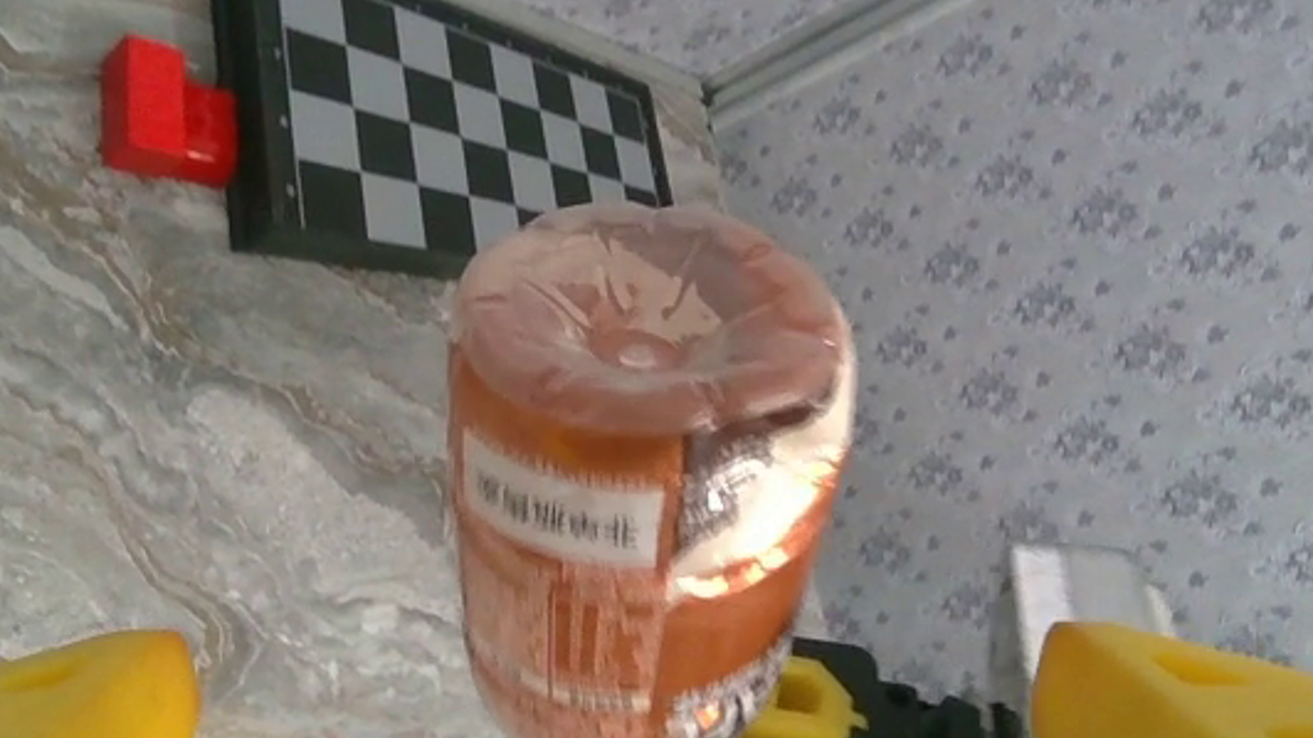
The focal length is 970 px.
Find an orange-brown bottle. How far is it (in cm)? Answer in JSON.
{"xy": [652, 364], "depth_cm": 12.9}
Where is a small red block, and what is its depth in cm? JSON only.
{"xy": [171, 129], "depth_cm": 47.0}
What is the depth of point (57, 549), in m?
0.404
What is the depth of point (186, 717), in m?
0.092
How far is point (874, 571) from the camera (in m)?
0.885
